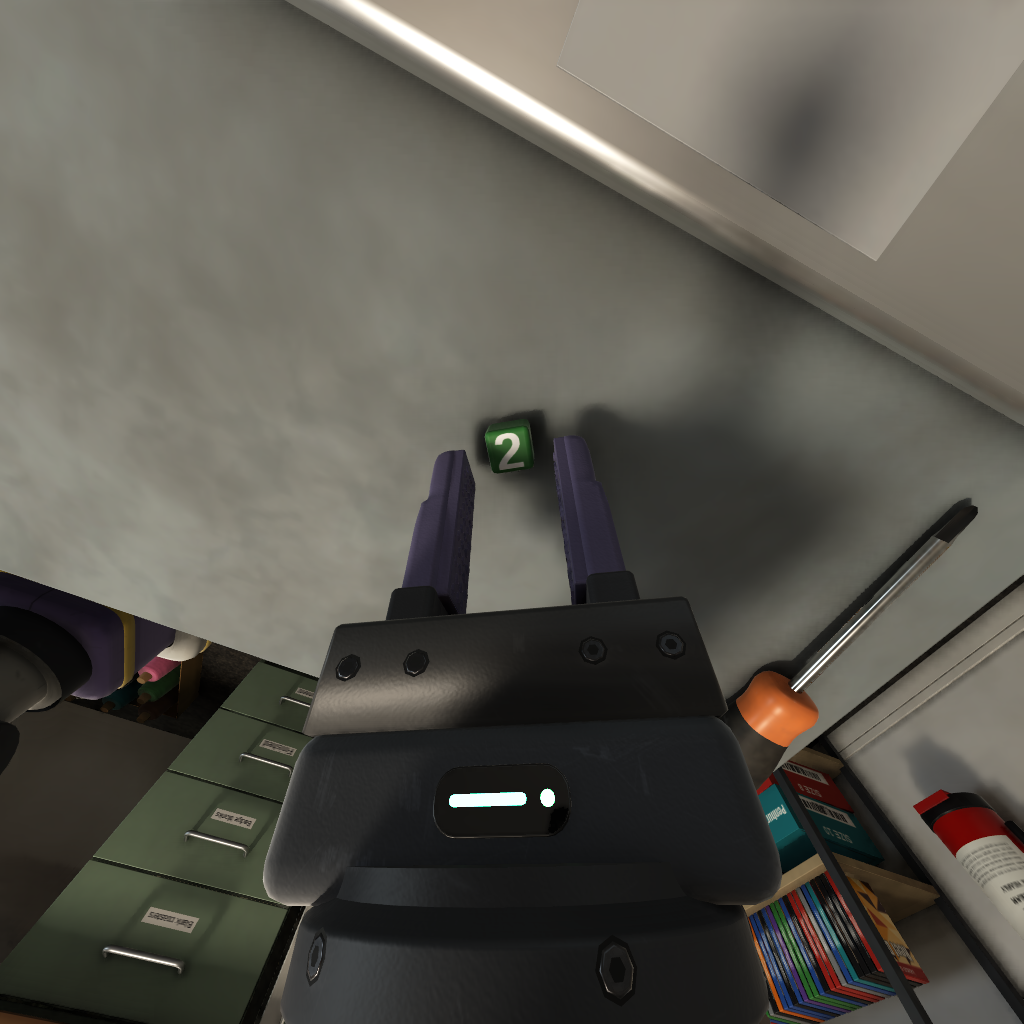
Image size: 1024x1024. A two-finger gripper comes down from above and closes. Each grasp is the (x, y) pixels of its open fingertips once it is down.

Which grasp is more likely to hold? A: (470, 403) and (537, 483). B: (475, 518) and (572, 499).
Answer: A

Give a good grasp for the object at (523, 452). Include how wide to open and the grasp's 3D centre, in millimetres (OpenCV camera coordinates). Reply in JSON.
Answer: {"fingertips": [[463, 450], [561, 431]], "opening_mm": 38, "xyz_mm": [0, -27, 142]}

